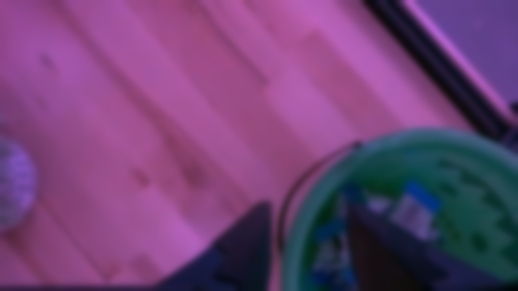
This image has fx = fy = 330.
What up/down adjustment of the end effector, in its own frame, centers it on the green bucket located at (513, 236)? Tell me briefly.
0.061 metres down in the wrist view.

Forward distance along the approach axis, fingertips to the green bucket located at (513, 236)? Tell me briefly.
About 0.085 metres along the axis.

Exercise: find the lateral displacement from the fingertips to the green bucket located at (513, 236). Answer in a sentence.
It comes to 0.137 metres to the right.

